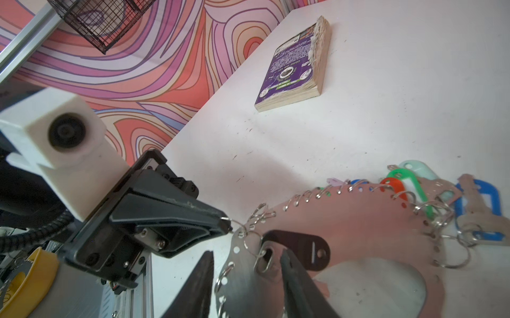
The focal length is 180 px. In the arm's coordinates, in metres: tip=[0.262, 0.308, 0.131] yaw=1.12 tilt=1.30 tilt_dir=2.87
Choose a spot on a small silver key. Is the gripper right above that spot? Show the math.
Small silver key: at (266, 260)
Spot straight below the gripper: (269, 273)
Error right in the image ≈ 0.000 m
Error up in the image ≈ 0.008 m
Image right, in the arm's axes = (cos(yaw), sin(yaw)) = (cos(1.12), sin(1.12)) = (0.436, 0.900)
Image up, in the arm's axes = (-sin(yaw), cos(yaw)) = (-0.900, 0.436)
Move = error right × image right + error up × image up = 0.000 × (0.436, 0.900) + 0.008 × (-0.900, 0.436) = (-0.007, 0.003) m
Target = tip + move = (0.262, 0.308) + (-0.007, 0.003) = (0.255, 0.311) m
Distance to move = √((-0.007)² + 0.003²) = 0.008 m
Lined up (within 0.02 m)? 0.008 < 0.02, so yes
